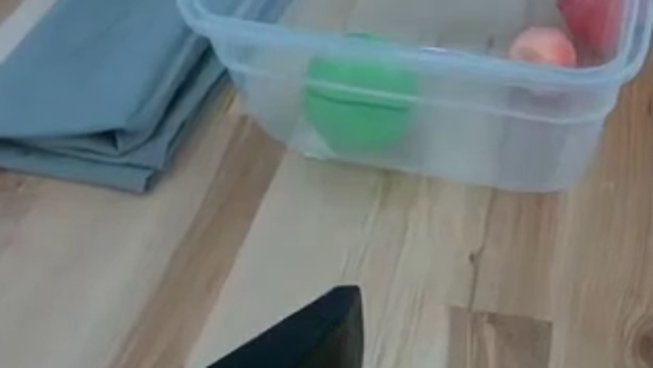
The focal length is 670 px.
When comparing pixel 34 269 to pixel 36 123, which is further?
pixel 36 123

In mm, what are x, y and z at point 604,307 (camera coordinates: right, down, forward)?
(107, 48, 244)

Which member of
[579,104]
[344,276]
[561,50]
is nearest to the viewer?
[579,104]

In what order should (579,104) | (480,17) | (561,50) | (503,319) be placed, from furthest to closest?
1. (480,17)
2. (561,50)
3. (503,319)
4. (579,104)

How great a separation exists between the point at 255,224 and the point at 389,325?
7.8 centimetres

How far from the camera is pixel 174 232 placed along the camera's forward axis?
0.996ft

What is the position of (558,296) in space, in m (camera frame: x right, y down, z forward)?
(0.091, 0.044, 0.251)

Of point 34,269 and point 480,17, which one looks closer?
point 34,269

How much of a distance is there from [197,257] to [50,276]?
60 mm

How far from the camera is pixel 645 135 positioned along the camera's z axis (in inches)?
11.57

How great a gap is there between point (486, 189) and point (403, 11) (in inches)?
5.28

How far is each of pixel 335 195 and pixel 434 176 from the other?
0.147ft

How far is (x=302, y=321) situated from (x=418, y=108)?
0.168m

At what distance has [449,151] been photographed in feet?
0.883

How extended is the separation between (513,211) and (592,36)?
0.097 metres

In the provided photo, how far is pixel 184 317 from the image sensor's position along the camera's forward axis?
10.86 inches

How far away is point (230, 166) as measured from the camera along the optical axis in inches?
12.72

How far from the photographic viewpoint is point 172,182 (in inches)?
12.68

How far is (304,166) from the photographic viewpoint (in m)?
0.316

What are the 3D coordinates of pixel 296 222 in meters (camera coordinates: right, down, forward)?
(-0.011, 0.017, 0.296)

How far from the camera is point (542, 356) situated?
0.237 metres

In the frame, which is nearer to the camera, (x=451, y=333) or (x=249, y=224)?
(x=451, y=333)

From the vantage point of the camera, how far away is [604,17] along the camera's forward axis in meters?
0.293
